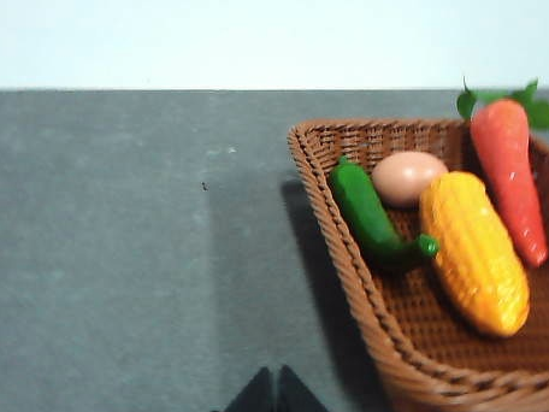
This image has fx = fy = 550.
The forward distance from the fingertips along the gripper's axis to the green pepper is twenty-five centimetres.
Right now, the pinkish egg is thirty-one centimetres from the gripper tips.
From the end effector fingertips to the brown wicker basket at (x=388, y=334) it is eleven centimetres.
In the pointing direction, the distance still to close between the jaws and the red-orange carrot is twenty-eight centimetres.
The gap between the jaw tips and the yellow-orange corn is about twenty-two centimetres.
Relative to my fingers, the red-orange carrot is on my right.
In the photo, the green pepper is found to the right of the gripper.
